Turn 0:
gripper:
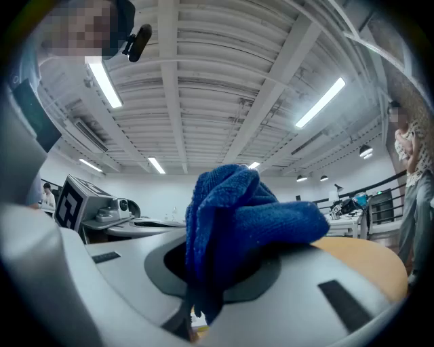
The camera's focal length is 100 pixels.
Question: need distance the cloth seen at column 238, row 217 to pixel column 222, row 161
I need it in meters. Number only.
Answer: 3.80

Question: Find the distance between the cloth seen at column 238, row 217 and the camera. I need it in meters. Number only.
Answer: 0.07

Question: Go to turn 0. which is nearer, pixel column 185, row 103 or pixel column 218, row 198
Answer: pixel column 218, row 198

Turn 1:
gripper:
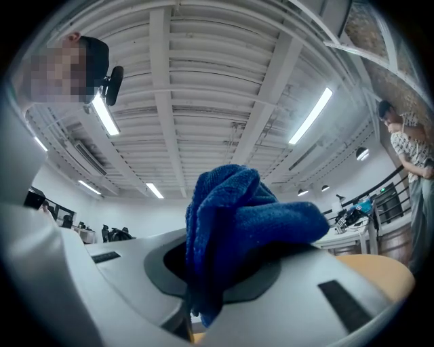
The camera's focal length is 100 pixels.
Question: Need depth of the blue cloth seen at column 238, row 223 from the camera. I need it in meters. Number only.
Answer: 0.07

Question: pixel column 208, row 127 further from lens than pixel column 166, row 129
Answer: Yes.

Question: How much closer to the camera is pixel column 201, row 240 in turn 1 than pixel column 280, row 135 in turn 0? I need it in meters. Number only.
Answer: 2.45

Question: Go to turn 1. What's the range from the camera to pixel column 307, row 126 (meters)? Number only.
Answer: 1.28

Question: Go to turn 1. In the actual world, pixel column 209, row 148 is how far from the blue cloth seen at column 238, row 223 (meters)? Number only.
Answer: 2.34

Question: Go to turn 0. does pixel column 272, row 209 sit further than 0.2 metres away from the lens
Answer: No.

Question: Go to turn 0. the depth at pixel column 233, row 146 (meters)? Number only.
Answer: 2.76

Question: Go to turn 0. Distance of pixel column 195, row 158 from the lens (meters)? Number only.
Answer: 3.56

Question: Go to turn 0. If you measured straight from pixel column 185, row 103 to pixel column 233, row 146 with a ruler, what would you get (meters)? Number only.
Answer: 1.63

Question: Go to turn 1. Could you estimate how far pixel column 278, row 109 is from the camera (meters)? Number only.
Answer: 1.59

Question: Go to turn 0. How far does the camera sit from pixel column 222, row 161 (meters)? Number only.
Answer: 3.83

